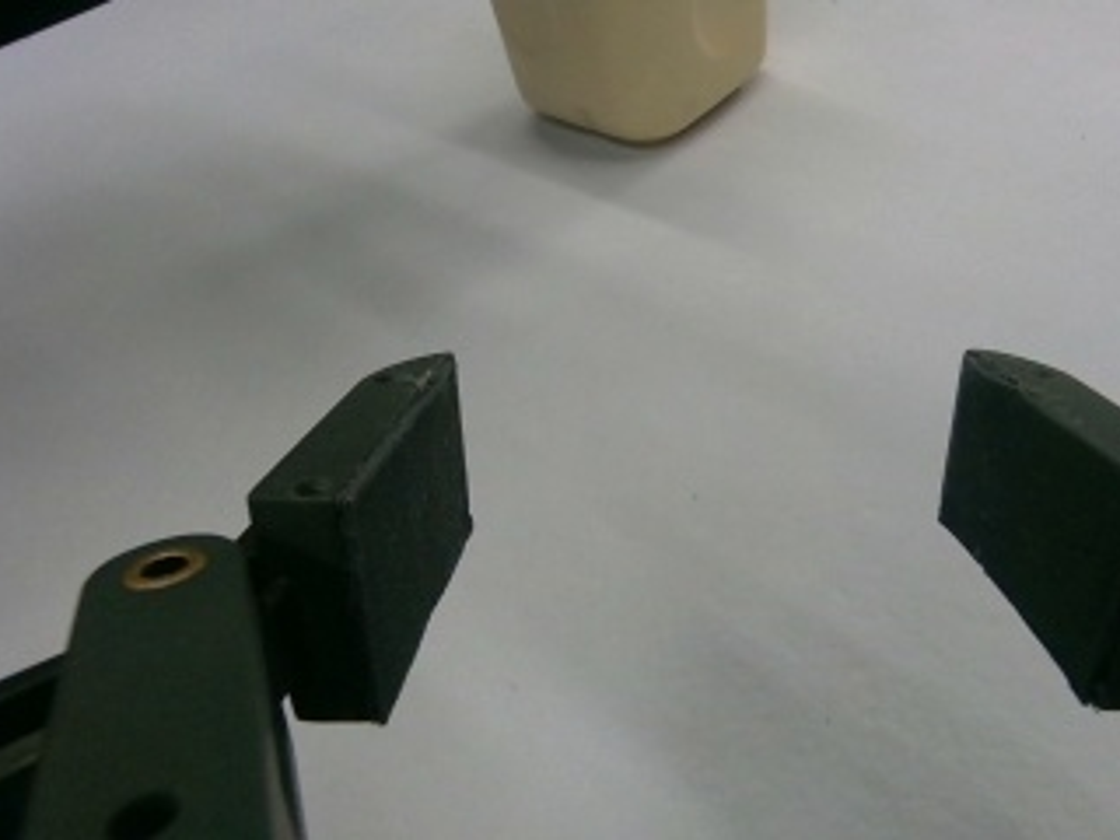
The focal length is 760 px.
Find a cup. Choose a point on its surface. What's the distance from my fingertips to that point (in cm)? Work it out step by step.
Where the fingertips would meet: pixel (713, 464), depth ≈ 11.2 cm
Cup: pixel (642, 61), depth ≈ 25.4 cm
Forward = object depth - fingertip depth = 25.4 - 11.2 = 14.2 cm
Right of the fingertips ≈ -1.2 cm
Down from the fingertips ≈ -12.7 cm
Total distance = √(forward² + right² + down²) = √(14.2² + (-1.2)² + (-12.7)²) = 19.1 cm
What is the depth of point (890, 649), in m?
0.15
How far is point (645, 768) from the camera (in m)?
0.14
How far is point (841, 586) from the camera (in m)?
0.16
